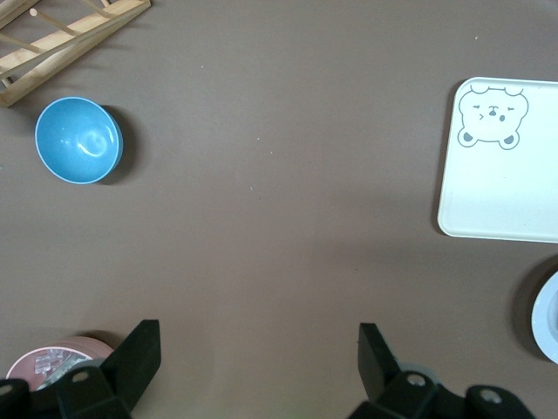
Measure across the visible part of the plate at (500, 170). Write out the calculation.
Physical size ≈ 26.9 cm
Edges: (497, 238), (506, 79)
Size in the image = sqrt((506 - 497)^2 + (238 - 79)^2) = 159 px
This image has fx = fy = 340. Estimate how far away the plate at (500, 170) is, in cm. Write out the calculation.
Depth = focal length * physical size / size in the image = 340 * 26.9 / 159 = 57.5 cm
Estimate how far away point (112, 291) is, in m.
0.625
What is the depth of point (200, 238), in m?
0.606
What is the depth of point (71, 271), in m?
0.619
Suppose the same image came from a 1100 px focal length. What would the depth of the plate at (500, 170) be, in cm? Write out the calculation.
Depth = focal length * physical size / size in the image = 1100 * 26.9 / 159 = 186.1 cm
